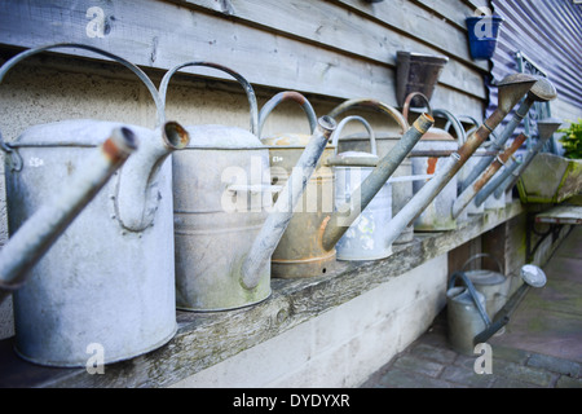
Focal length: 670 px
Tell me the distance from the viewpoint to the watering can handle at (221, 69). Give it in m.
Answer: 1.27
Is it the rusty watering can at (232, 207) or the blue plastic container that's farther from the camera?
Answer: blue plastic container
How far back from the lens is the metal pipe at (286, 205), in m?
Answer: 1.14
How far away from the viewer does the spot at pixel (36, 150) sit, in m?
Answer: 1.01
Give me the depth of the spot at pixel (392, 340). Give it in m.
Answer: 2.84
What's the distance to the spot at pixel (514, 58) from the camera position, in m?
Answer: 3.82
